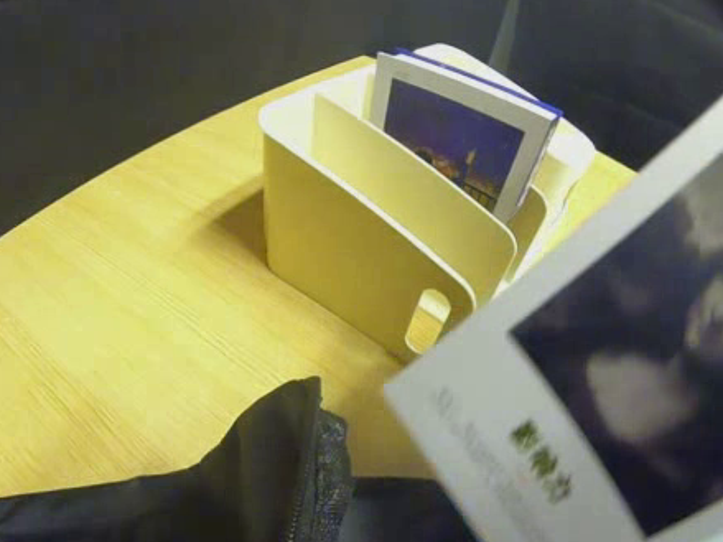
Estimate how far from the lens pixel x=43, y=53 is. In millimeters, please. Return JSON. -> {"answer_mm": 391}
how much farther is pixel x=45, y=282 compared to pixel x=61, y=9
In millimeters, please. Return JSON. -> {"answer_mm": 89}
Please report the distance between the lens and pixel x=381, y=417. In millimeters, please. Return JSON. -> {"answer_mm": 433}
Depth estimate for pixel x=275, y=27, please. In millimeters, please. Return JSON. -> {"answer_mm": 642}
Compute the depth of pixel x=410, y=317 in camera coordinates. In millimeters, please. Return JSON. -> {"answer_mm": 430}
In this picture, how far from the camera is pixel x=17, y=68 in millimeters? Return JSON. -> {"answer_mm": 377}
